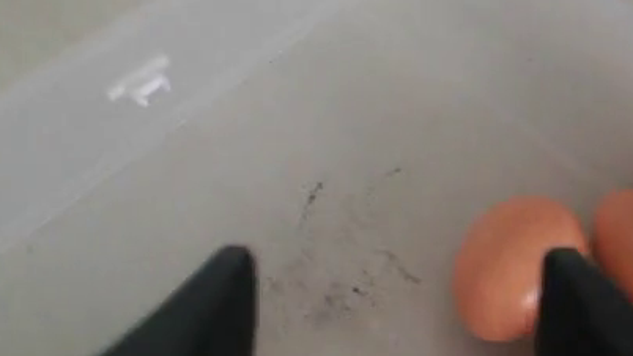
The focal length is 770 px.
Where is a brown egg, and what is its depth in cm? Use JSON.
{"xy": [499, 260], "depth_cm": 27.3}
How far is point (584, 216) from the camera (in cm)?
33.8
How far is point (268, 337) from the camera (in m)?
0.292
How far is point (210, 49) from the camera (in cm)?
36.1
